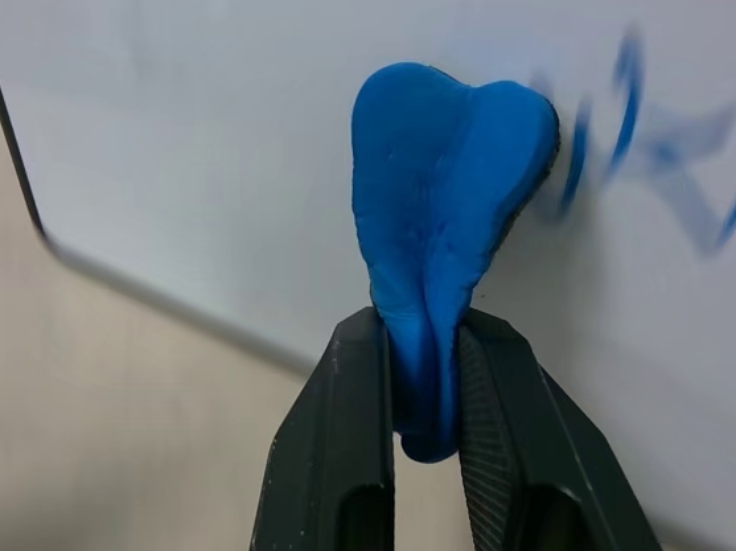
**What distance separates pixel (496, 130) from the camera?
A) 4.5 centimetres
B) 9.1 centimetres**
B) 9.1 centimetres

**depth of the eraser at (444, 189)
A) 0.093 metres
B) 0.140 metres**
A) 0.093 metres

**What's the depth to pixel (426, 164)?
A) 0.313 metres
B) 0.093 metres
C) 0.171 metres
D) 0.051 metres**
B) 0.093 metres

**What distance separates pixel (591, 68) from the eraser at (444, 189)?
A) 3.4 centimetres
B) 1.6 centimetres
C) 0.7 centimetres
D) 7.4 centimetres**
A) 3.4 centimetres

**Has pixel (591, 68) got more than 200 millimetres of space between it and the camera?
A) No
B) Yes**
A) No

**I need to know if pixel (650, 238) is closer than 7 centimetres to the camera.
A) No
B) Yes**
A) No

